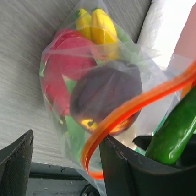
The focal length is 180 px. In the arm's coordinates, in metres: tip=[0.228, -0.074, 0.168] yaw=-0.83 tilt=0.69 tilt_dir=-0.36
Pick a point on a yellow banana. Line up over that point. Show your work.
Yellow banana: at (102, 27)
Going straight down, the gripper lands at: (3, 74)
Gap right in the picture ≈ 0.122 m
Gap up in the picture ≈ 0.058 m
Picture right, in the arm's axes = (cos(yaw), sin(yaw)) = (cos(-0.83), sin(-0.83)) = (0.675, -0.738)
Picture up, in the arm's axes = (-sin(yaw), cos(yaw)) = (0.738, 0.675)
Move = gap right × picture right + gap up × picture up = 0.122 × (0.675, -0.738) + 0.058 × (0.738, 0.675) = (0.125, -0.051) m
Goal = tip + move = (0.228, -0.074) + (0.125, -0.051) = (0.353, -0.125) m
Length of the move = √(0.125² + (-0.051)²) = 0.135 m
Lined up already (within 0.02 m)? 0.135 ≥ 0.02, so no
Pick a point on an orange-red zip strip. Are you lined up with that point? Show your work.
Orange-red zip strip: at (140, 103)
Going straight down, the gripper lands at: (3, 74)
Gap right in the picture ≈ 0.046 m
Gap up in the picture ≈ 0.027 m, after correcting for the viewing angle (in raw pixels, the point is below the landing spot)
Picture right, in the arm's axes = (cos(yaw), sin(yaw)) = (cos(-0.83), sin(-0.83)) = (0.675, -0.738)
Picture up, in the arm's axes = (-sin(yaw), cos(yaw)) = (0.738, 0.675)
Move = gap right × picture right + gap up × picture up = 0.046 × (0.675, -0.738) + 0.027 × (0.738, 0.675) = (0.051, -0.016) m
Goal = tip + move = (0.228, -0.074) + (0.051, -0.016) = (0.279, -0.090) m
Length of the move = √(0.051² + (-0.016)²) = 0.053 m
Lined up (within 0.02 m)? 0.053 ≥ 0.02, so no
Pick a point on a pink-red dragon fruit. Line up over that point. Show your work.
Pink-red dragon fruit: at (68, 55)
Going straight down, the gripper lands at: (3, 74)
Gap right in the picture ≈ 0.068 m
Gap up in the picture ≈ 0.030 m
Picture right, in the arm's axes = (cos(yaw), sin(yaw)) = (cos(-0.83), sin(-0.83)) = (0.675, -0.738)
Picture up, in the arm's axes = (-sin(yaw), cos(yaw)) = (0.738, 0.675)
Move = gap right × picture right + gap up × picture up = 0.068 × (0.675, -0.738) + 0.030 × (0.738, 0.675) = (0.068, -0.030) m
Goal = tip + move = (0.228, -0.074) + (0.068, -0.030) = (0.296, -0.104) m
Length of the move = √(0.068² + (-0.030)²) = 0.074 m
Lined up already (within 0.02 m)? 0.074 ≥ 0.02, so no
